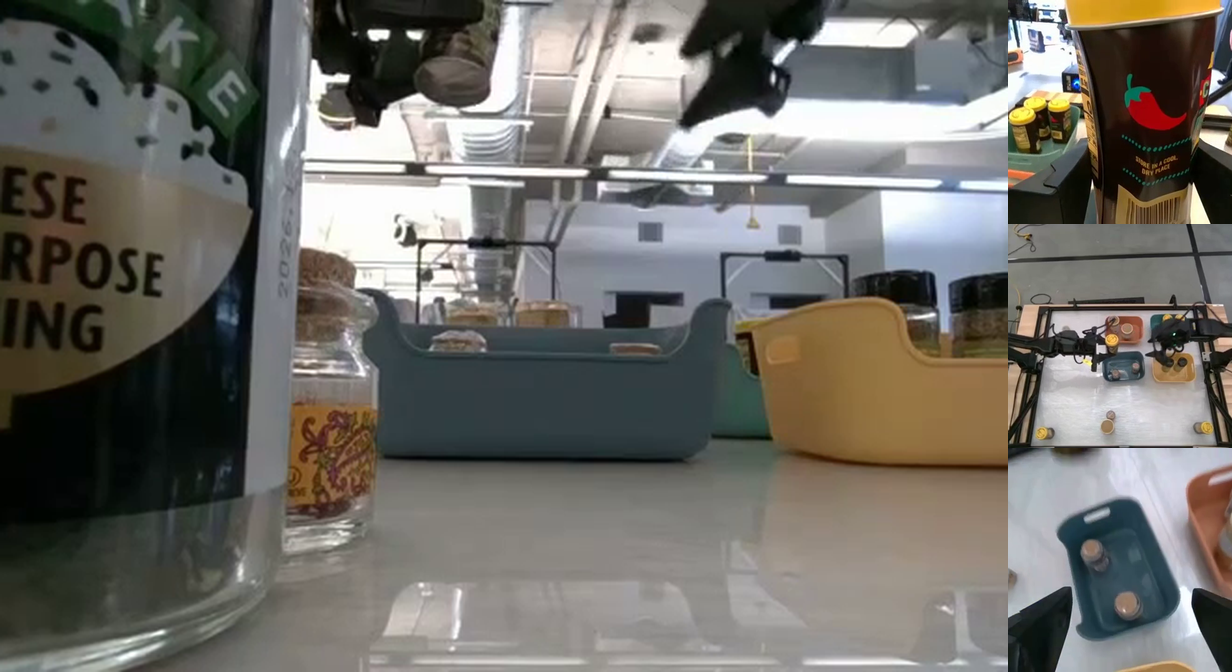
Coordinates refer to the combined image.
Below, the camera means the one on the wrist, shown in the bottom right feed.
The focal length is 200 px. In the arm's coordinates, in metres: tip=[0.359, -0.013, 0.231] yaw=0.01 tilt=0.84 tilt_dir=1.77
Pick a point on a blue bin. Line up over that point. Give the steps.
Blue bin: pixel (1155, 597)
Going straight down, the gripper lands at: (1151, 638)
Error right in the image ≈ 0.011 m
Error up in the image ≈ 0.062 m
Image right, in the arm's axes = (cos(yaw), sin(yaw)) = (cos(0.01), sin(0.01)) = (1.000, 0.010)
Image up, in the arm's axes = (-sin(yaw), cos(yaw)) = (-0.010, 1.000)
Move = error right × image right + error up × image up = 0.011 × (1.000, 0.010) + 0.062 × (-0.010, 1.000) = (0.010, 0.062) m
Goal = tip + move = (0.359, -0.013) + (0.010, 0.062) = (0.369, 0.049) m
Distance to move = √(0.010² + 0.062²) = 0.063 m
Lined up to begin with (within 0.02 m)? 0.063 ≥ 0.02, so no
